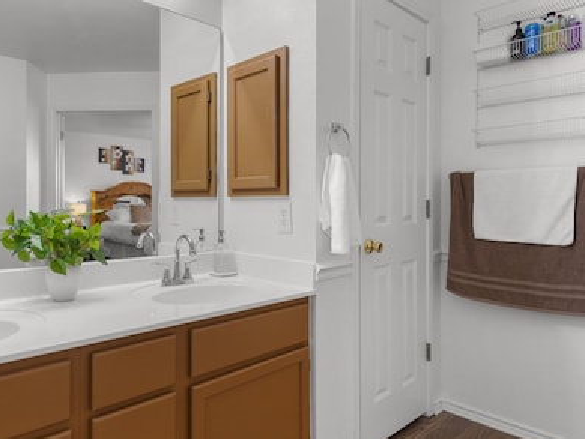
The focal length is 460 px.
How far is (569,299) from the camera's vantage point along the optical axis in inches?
90.5

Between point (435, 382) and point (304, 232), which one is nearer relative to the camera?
point (304, 232)

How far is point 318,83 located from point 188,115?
66 centimetres

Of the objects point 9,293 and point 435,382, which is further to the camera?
point 435,382

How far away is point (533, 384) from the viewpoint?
2523 millimetres

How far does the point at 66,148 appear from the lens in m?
1.71

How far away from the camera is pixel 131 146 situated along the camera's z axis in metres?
1.96

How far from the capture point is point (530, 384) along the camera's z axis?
8.30ft

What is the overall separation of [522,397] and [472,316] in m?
0.43

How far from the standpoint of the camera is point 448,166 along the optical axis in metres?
2.76

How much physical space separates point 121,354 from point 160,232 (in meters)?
0.89

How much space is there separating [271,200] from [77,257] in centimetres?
89

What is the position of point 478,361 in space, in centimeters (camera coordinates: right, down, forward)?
(97, 75, 269)

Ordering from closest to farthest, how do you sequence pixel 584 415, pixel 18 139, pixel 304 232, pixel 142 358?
pixel 142 358 → pixel 18 139 → pixel 304 232 → pixel 584 415

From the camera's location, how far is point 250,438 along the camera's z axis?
5.52ft

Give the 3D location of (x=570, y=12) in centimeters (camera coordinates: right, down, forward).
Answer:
(127, -97, 233)

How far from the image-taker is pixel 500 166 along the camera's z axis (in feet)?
8.41

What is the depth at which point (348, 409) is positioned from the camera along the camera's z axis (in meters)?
2.13

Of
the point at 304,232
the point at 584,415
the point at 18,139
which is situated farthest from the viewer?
the point at 584,415

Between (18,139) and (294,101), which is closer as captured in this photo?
(18,139)

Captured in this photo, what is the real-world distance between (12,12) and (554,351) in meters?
2.79

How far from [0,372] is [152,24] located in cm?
156

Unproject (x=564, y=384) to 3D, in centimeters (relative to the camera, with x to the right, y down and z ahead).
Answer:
(125, 77, 243)
